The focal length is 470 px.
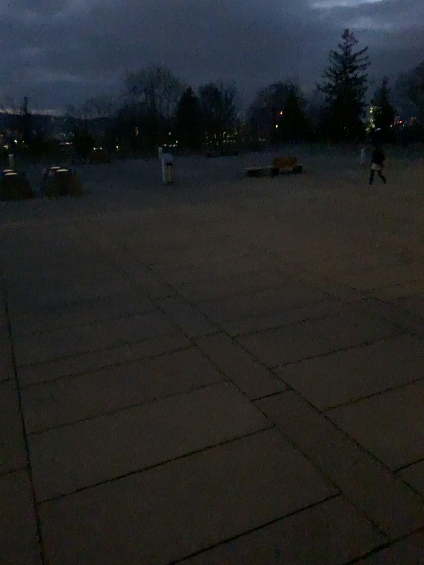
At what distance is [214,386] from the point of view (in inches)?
157

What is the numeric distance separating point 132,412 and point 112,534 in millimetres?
1120

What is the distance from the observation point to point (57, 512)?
2.71 meters

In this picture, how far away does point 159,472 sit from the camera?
3.00 metres

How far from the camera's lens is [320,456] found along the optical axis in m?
3.10

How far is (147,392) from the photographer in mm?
3908

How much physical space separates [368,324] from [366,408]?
1.50 meters

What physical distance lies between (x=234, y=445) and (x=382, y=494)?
972mm

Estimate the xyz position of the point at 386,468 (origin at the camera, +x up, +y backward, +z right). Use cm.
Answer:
(-121, -297, 111)

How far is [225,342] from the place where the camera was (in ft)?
15.7

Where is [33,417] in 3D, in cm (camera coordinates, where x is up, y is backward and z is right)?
(-108, -360, -136)

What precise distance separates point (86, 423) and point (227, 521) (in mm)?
1367

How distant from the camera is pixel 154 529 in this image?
2598mm

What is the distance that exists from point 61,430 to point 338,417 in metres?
2.03

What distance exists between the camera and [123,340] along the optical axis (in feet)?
16.1

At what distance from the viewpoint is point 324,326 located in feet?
16.2

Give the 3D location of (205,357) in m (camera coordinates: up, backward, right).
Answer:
(-0.78, -4.49, -0.05)
